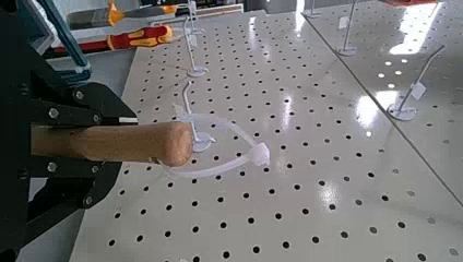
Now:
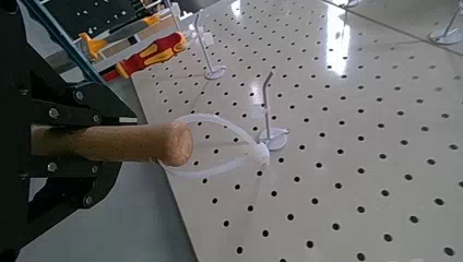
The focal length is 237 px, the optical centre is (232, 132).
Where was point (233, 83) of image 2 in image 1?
[203, 85]
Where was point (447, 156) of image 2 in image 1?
[322, 212]
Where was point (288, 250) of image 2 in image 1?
[150, 232]
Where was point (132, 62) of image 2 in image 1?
[120, 39]
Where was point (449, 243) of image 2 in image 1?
out of view
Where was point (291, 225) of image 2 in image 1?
[165, 214]
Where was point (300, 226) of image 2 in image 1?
[171, 218]
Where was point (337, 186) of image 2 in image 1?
[221, 200]
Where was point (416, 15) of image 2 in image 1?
[391, 83]
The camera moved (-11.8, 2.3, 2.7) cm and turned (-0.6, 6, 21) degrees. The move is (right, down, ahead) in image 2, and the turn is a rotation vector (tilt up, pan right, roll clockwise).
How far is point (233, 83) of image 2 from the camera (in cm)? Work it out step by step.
Match in image 1: (203, 85)
Lens distortion: small
Without the rotation = (203, 85) rotated by (0.6, -6, -21) degrees = (162, 100)
Parallax in x = 162 − 233 = -71 px
Pixels from centre = 162 − 232 = -70 px
Depth = (focal length × move right − pixels from centre × move ahead) / parallax = (237 × (-11.8) − (-70) × 2.7) / (-71) = (-2796.6 − (-189)) / (-71) = -2607.6 / (-71) = 36.7 cm
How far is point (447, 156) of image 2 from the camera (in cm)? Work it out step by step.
Match in image 1: (322, 212)
Lens distortion: small
Without the rotation = (322, 212) rotated by (0.6, -6, -21) degrees = (316, 175)
Parallax in x = 316 − 447 = -131 px
Pixels from centre = 316 − 232 = 84 px
Depth = (focal length × move right − pixels from centre × move ahead) / parallax = (237 × (-11.8) − 84 × 2.7) / (-131) = (-2796.6 − 226.8) / (-131) = -3023.4 / (-131) = 23.1 cm
